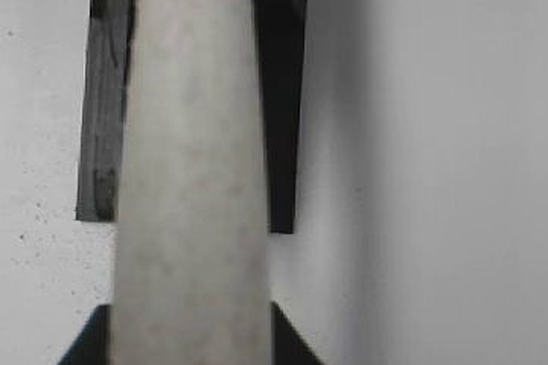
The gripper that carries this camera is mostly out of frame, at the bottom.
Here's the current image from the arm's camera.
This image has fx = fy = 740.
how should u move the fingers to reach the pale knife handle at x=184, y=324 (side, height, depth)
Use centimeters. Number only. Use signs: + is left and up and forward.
[0.1, 2.9, -3.3]

